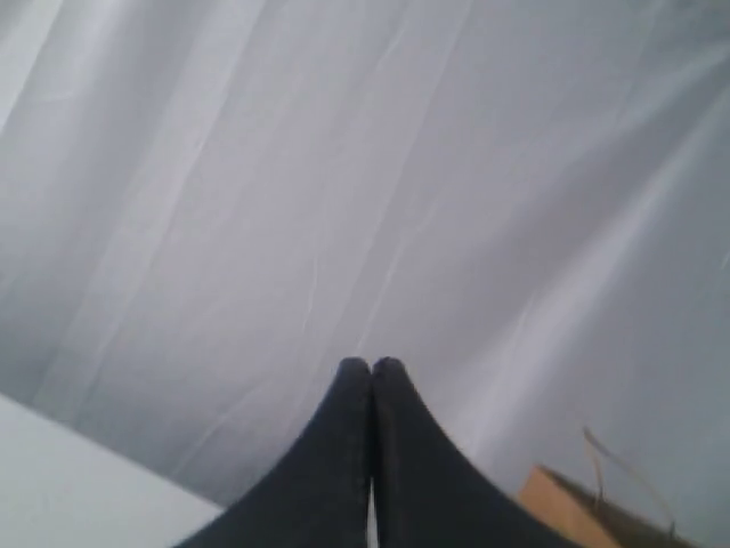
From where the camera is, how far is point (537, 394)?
0.745 m

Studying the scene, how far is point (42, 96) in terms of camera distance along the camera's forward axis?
0.711 m

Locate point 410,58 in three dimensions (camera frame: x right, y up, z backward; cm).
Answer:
(6.2, 25.1, -74.8)

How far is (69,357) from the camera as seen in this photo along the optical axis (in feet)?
2.456

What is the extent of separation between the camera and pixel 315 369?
0.773 m

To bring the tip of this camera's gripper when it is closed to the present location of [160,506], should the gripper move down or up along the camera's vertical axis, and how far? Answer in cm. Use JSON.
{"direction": "down", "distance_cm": 25.9}

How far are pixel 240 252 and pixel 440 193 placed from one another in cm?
28.3

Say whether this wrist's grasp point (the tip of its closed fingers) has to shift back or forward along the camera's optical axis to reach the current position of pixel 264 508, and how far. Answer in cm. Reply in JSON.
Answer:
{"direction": "back", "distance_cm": 5.3}

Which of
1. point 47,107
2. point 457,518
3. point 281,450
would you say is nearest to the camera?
point 457,518

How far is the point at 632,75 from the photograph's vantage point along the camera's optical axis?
2.476 feet

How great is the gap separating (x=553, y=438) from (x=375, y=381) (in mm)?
728

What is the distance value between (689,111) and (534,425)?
0.468 meters

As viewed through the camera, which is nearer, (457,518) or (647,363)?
(457,518)

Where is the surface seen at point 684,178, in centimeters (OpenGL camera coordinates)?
(42.7, 9.2, -75.3)

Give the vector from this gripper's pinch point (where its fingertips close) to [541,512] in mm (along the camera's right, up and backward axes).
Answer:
(119, -147, -266)

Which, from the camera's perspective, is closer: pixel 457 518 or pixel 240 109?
pixel 457 518

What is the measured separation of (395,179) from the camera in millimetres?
758

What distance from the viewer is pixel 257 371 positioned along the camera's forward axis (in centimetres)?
76.8

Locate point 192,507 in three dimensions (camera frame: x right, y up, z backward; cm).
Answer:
(-20.3, -30.7, -67.2)

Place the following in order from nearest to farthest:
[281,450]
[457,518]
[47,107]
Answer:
[457,518], [47,107], [281,450]

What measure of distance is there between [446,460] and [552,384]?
28.51 inches

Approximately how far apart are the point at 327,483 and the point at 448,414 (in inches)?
28.60

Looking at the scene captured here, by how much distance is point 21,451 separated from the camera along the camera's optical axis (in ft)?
1.964

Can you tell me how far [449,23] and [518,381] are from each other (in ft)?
1.584

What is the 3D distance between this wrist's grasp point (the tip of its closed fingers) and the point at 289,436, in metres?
0.705

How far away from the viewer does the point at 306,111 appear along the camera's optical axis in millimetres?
744
